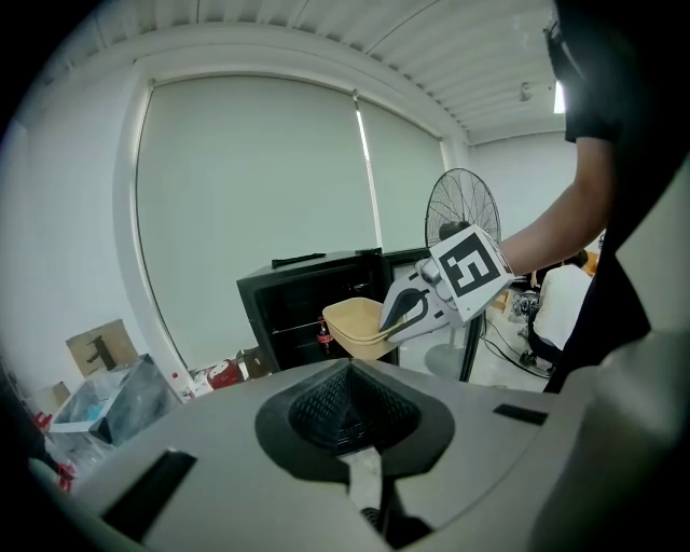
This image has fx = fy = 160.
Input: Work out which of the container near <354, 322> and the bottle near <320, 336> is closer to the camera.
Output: container
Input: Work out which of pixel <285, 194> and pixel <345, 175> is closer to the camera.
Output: pixel <285, 194>
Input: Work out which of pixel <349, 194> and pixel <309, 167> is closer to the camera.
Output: pixel <309, 167>
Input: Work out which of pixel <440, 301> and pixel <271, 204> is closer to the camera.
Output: pixel <440, 301>
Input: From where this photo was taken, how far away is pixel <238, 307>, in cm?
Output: 96.2
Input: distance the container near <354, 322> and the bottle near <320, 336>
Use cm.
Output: 31.0
